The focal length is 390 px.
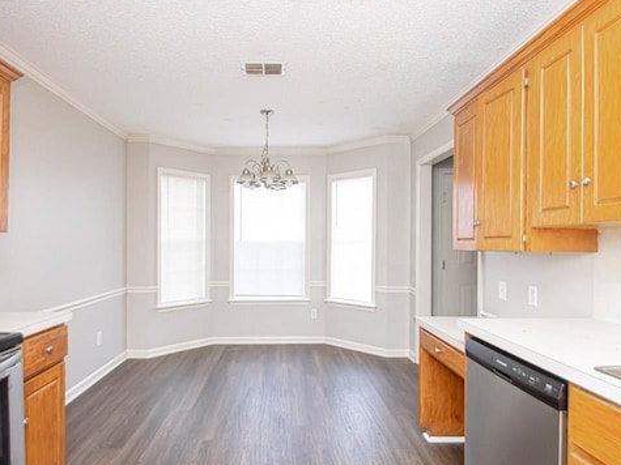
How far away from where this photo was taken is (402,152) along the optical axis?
472 centimetres

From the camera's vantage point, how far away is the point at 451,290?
15.1 ft

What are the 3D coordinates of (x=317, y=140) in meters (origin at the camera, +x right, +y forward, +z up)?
(0.06, 4.83, 1.11)

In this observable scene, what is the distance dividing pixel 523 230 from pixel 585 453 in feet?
3.70

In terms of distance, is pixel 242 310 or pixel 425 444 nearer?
pixel 425 444

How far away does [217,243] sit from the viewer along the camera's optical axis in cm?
510

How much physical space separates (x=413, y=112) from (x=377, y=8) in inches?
72.8

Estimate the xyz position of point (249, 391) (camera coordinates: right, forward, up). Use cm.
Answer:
(-57, 348, -145)

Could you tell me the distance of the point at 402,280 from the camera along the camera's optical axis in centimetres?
469

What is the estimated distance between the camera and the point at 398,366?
14.1 ft

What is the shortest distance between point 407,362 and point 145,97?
12.4ft

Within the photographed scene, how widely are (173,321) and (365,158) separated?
121 inches

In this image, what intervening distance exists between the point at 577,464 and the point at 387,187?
366 centimetres

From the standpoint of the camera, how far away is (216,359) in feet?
14.4

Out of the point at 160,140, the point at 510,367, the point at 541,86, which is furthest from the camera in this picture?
the point at 160,140

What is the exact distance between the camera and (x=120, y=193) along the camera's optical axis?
424 cm

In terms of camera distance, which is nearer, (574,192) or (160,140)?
(574,192)

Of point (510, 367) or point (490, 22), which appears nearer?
point (510, 367)

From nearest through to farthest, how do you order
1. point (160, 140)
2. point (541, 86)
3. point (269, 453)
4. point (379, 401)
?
point (541, 86), point (269, 453), point (379, 401), point (160, 140)

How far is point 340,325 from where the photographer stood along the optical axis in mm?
5070

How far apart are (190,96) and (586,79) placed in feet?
8.82

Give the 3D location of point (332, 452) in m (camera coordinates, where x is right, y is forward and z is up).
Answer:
(0.14, 2.52, -1.44)

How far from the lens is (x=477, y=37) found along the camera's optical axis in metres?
2.48
